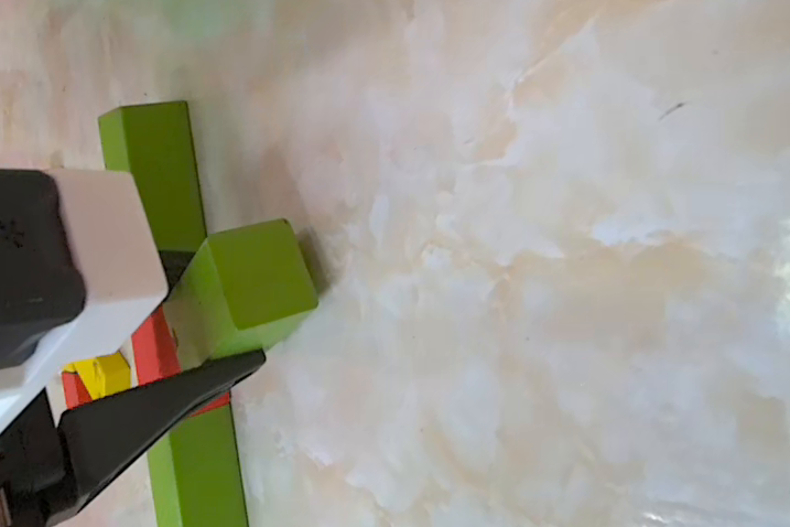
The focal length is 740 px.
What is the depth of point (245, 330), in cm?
22.1
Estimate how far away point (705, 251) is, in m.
0.141
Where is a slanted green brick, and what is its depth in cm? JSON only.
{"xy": [241, 301], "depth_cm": 22.3}
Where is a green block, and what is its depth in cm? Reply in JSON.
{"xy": [197, 485], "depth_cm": 30.3}
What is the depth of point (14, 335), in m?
0.151
